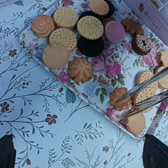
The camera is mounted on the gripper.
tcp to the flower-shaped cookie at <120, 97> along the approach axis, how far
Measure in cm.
13.2cm.
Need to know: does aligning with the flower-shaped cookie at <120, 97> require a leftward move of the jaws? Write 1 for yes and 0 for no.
0
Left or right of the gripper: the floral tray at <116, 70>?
Right.
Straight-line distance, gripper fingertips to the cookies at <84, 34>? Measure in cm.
19.4cm.
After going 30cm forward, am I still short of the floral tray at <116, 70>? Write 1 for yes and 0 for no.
0
